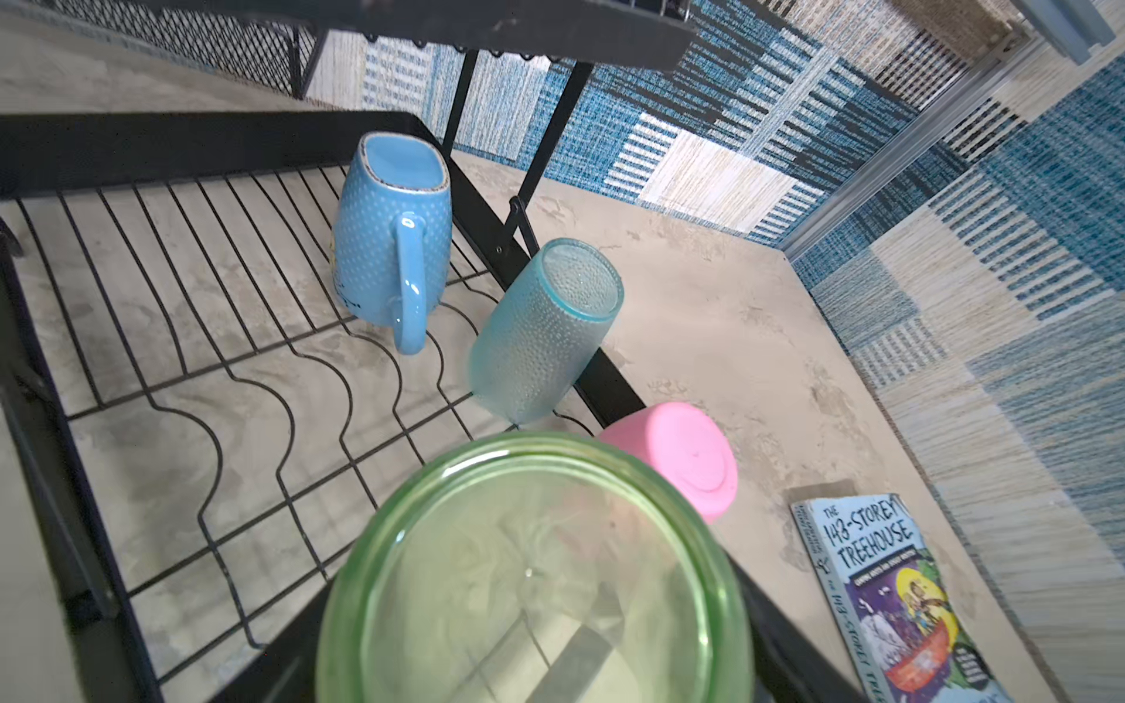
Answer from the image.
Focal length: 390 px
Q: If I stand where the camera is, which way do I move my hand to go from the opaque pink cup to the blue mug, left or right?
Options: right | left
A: left
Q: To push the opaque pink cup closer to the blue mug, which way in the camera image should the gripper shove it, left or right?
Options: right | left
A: left
